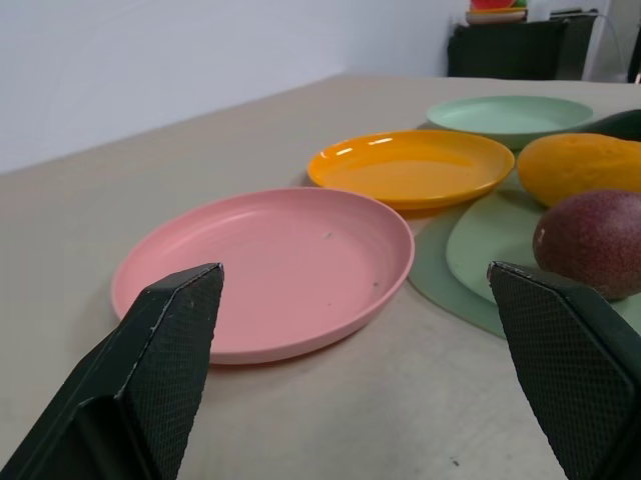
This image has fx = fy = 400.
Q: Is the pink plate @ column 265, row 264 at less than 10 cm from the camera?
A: No.
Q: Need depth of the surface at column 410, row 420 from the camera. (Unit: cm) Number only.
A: 17.0
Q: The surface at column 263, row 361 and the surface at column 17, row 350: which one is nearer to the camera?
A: surface at column 263, row 361
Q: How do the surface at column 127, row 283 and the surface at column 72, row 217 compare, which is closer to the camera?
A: surface at column 127, row 283
